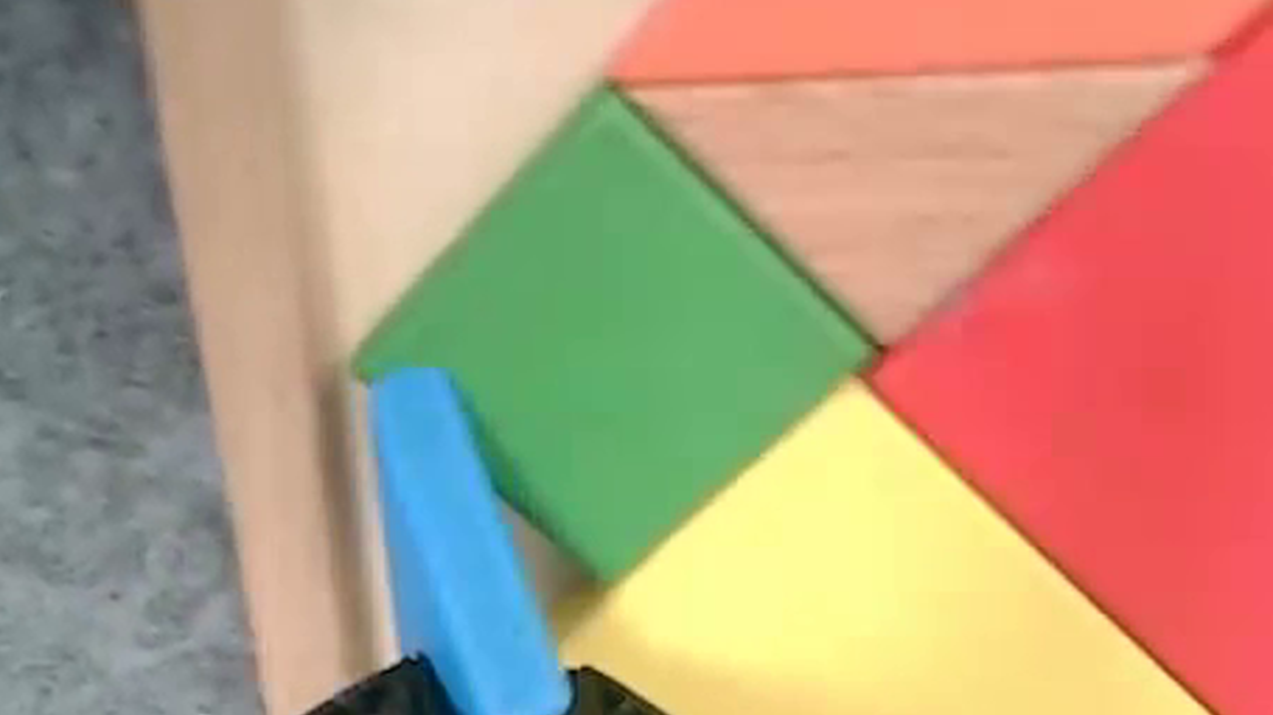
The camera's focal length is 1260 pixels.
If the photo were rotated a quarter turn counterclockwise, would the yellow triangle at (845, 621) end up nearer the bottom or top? top
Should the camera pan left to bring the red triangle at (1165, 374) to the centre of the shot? no
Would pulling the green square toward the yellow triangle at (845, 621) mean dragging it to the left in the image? no
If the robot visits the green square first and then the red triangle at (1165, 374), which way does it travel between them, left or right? right
